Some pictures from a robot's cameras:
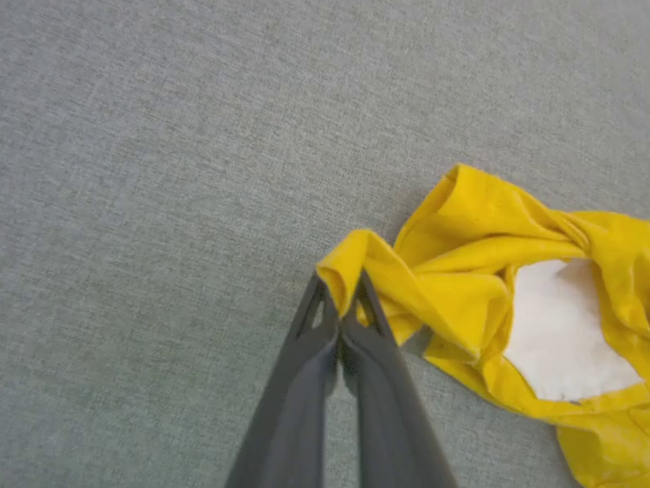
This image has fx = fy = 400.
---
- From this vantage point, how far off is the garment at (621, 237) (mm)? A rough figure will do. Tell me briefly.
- 152 mm or so.
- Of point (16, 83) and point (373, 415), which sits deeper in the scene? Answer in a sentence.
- That's point (16, 83).
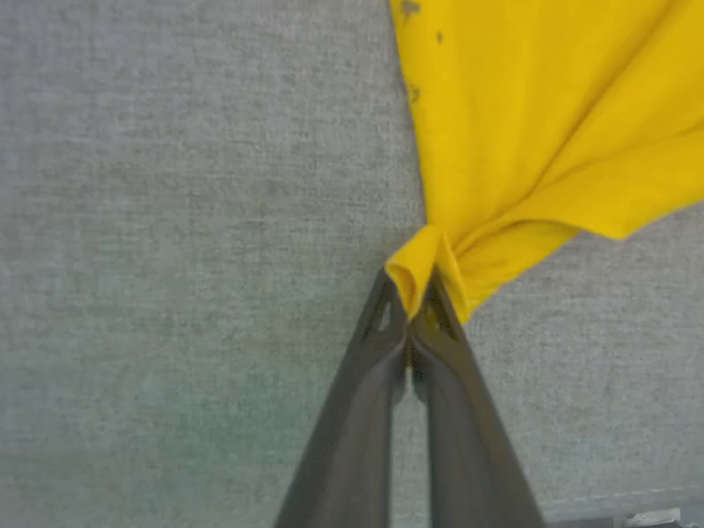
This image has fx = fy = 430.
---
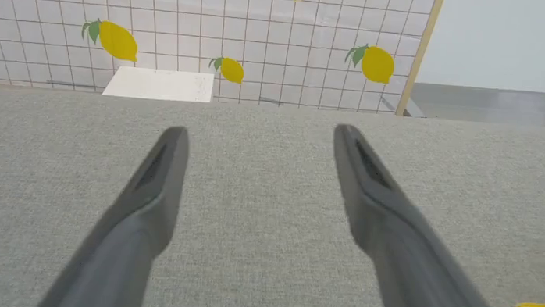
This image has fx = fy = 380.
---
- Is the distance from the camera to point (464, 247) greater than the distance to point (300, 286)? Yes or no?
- Yes
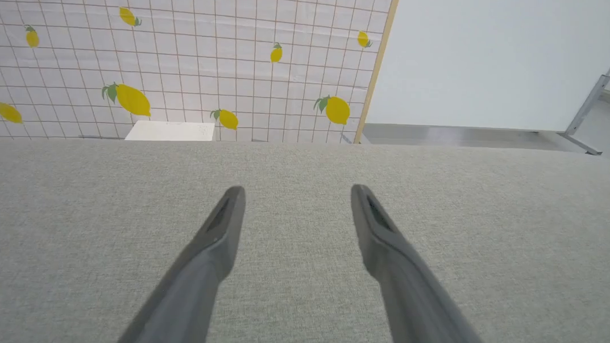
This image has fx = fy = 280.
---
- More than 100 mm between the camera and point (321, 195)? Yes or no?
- Yes
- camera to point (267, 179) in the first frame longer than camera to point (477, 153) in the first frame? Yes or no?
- No
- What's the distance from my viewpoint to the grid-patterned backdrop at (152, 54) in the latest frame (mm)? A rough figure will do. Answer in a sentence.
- I'd say 694 mm.
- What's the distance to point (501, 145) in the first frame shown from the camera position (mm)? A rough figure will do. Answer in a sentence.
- I'd say 182 mm.
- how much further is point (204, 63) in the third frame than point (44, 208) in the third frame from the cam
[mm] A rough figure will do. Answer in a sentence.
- I'd say 631 mm.
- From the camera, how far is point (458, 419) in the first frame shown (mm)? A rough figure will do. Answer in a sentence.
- It's 154 mm away.
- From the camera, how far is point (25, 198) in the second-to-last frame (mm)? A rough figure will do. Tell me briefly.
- Close to 242 mm.
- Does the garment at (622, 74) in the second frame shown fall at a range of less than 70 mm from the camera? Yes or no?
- No
